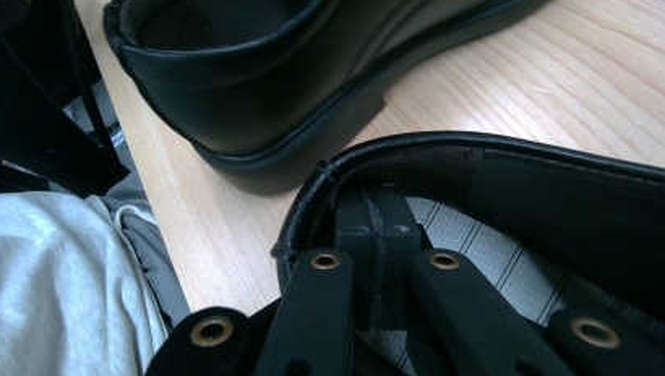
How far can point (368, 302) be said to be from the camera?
0.272 feet

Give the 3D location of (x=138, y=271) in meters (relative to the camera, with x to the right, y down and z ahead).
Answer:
(-0.130, 0.056, 0.237)

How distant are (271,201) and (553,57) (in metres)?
0.16

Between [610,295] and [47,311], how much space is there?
268 millimetres

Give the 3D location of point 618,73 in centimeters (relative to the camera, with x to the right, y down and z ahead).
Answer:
(12.9, -5.2, 15.6)

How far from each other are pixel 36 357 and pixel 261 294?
0.12 metres

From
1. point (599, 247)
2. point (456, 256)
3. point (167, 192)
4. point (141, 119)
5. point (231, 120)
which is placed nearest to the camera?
point (456, 256)

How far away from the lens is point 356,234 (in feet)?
0.26

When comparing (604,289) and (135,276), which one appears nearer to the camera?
(604,289)

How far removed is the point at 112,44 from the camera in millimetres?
119

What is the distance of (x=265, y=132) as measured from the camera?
0.482 feet

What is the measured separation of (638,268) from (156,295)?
0.836 ft

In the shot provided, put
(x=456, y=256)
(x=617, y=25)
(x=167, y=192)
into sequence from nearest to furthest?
(x=456, y=256)
(x=617, y=25)
(x=167, y=192)

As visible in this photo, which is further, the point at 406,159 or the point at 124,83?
the point at 124,83

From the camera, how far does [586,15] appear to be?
170mm

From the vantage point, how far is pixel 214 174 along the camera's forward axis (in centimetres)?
21.2

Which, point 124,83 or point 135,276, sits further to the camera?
point 124,83

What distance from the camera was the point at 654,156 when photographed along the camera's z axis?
0.14m

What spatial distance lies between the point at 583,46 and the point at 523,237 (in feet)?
0.34

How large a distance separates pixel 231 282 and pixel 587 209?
158 mm

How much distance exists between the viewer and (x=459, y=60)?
0.603ft

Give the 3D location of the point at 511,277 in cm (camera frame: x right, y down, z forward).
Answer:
(6.7, 3.4, 13.1)

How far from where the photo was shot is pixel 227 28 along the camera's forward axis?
0.17 meters
